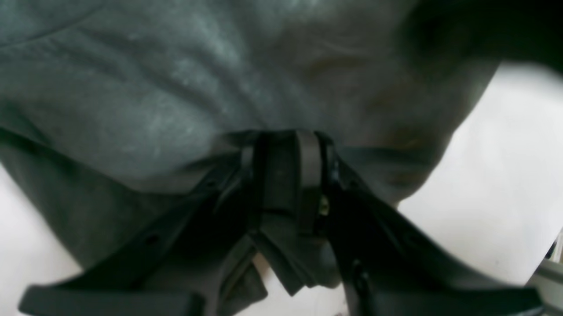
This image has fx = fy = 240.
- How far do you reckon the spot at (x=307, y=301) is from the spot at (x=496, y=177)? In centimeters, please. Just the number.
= 15.3
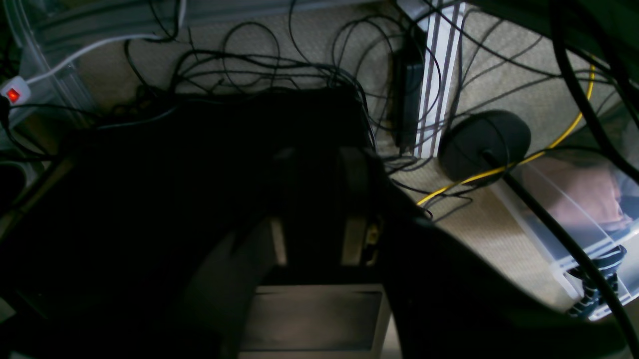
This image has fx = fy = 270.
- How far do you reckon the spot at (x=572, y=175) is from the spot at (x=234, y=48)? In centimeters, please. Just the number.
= 89.8
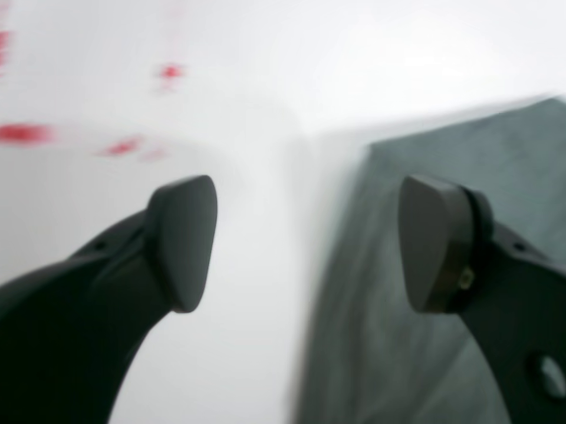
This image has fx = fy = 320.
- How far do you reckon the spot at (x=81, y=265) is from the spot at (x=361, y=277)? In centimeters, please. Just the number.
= 13.0
